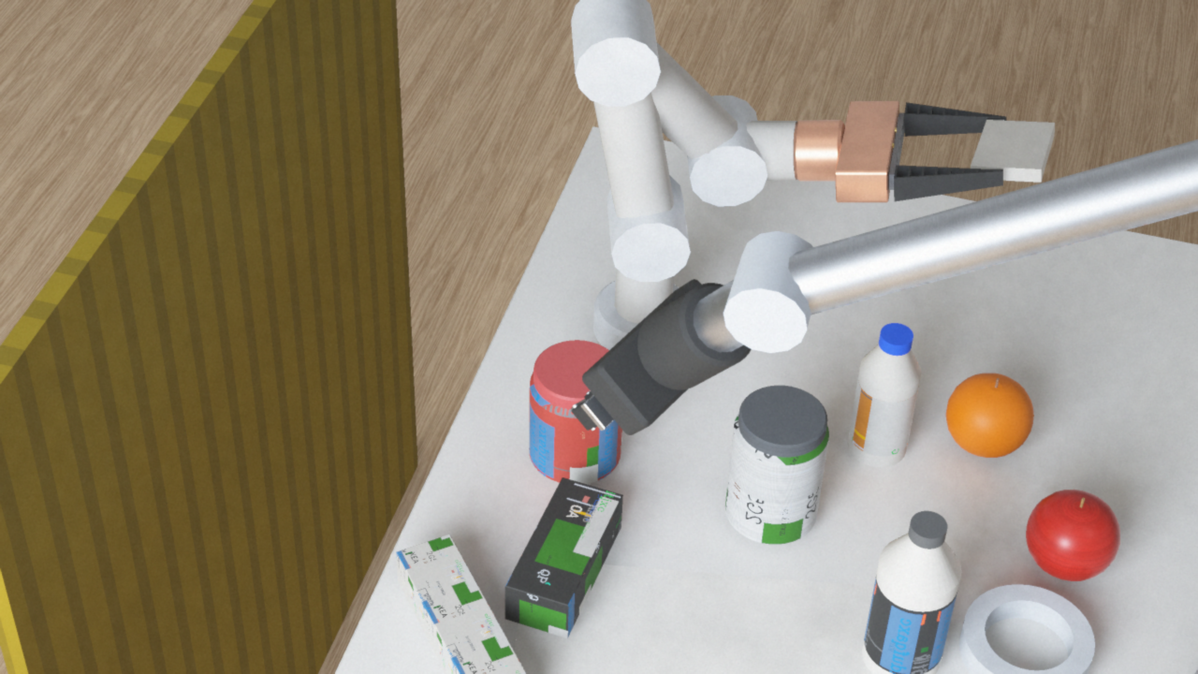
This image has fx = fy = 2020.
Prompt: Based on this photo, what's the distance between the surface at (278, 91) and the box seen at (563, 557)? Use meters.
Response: 0.55 meters

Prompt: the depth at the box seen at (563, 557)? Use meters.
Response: 1.75 meters

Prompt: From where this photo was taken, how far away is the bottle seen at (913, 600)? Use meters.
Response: 1.64 meters

